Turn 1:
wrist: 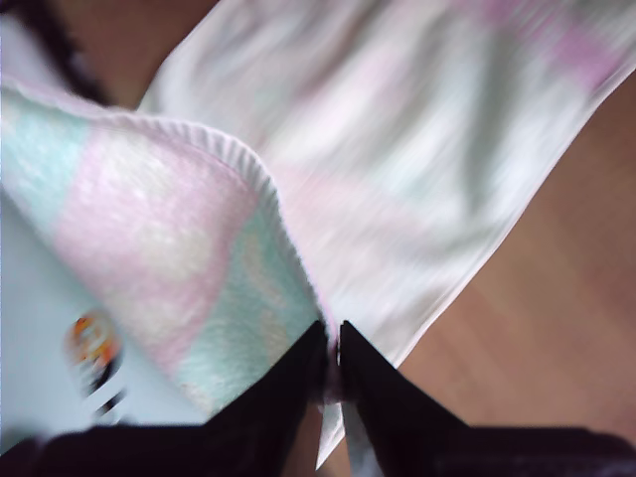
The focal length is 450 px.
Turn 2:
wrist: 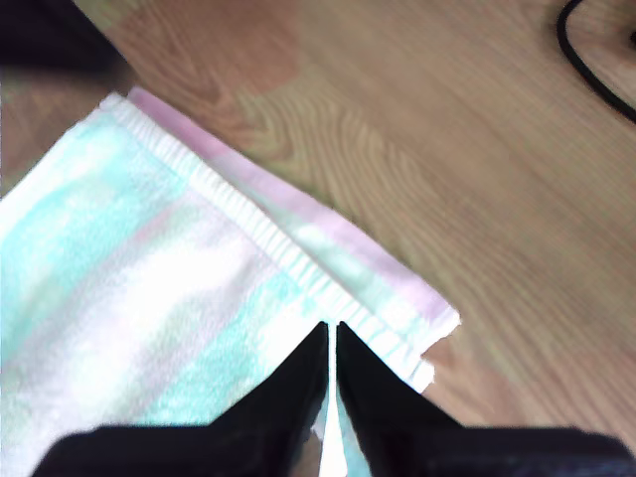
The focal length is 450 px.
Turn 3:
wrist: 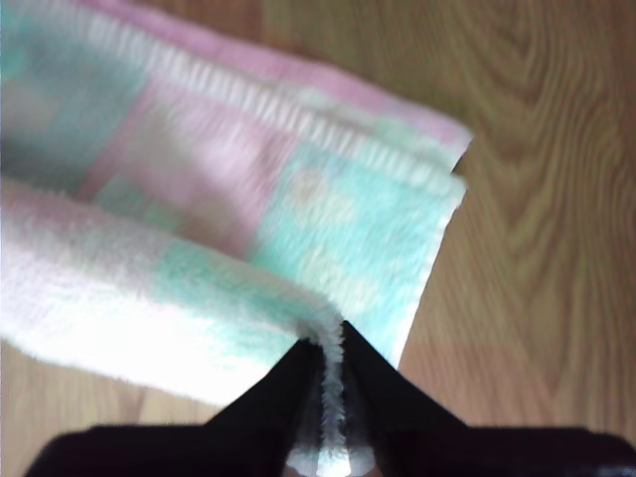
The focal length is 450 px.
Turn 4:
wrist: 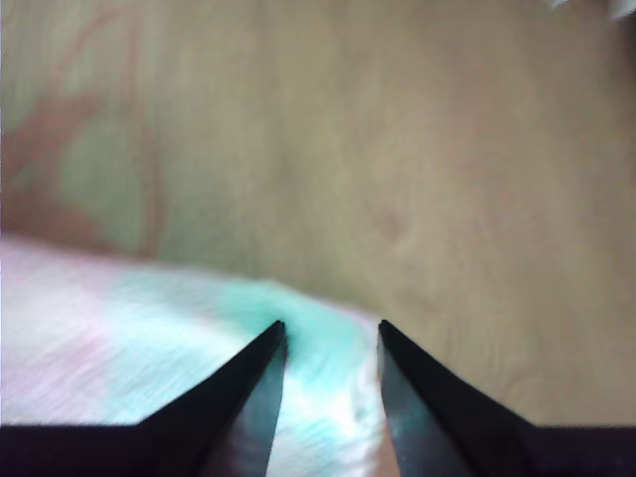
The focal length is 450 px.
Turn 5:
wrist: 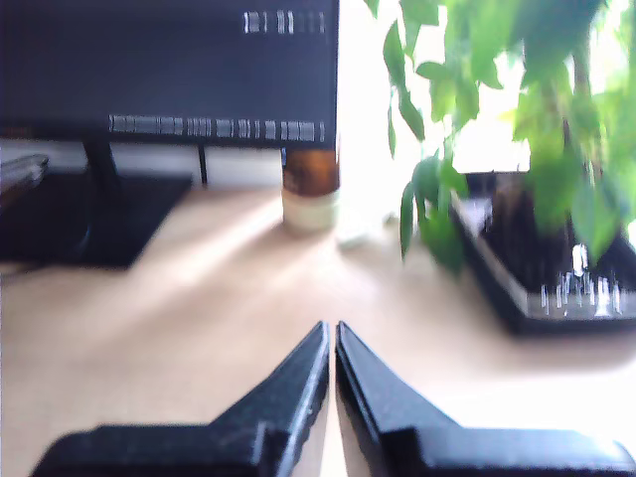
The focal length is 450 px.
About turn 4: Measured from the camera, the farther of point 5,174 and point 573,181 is point 573,181.
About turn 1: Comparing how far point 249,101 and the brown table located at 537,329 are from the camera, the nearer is the brown table located at 537,329.
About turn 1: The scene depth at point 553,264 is 23cm.
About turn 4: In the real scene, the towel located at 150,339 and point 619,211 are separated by 23cm, point to point.
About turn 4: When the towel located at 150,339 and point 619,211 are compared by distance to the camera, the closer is the towel located at 150,339.
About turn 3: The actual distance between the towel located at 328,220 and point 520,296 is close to 9cm.
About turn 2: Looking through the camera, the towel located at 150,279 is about 23cm away.
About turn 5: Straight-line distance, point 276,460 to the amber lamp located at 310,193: 38cm.
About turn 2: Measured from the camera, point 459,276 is 20cm away.
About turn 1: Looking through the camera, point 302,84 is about 28cm away.
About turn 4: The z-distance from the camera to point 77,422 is 15cm.
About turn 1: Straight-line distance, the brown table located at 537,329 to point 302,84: 19cm.
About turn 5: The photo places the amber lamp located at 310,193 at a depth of 43cm.
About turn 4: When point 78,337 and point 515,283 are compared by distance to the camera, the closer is point 78,337.
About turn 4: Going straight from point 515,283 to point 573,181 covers 7cm.
